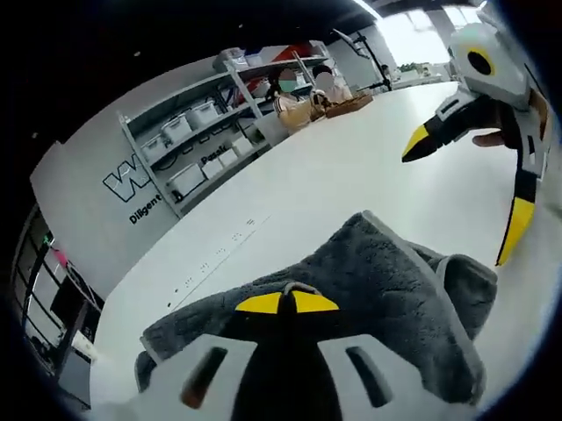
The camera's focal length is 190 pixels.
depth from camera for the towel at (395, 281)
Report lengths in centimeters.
8.8 cm.

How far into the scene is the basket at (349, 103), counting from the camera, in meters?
0.980 m.

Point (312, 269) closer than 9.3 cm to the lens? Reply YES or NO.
NO.

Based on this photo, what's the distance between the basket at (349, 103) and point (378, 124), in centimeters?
62.9 cm.

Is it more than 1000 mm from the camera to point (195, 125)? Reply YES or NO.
YES.

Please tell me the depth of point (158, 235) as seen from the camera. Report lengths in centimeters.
204.0 cm.

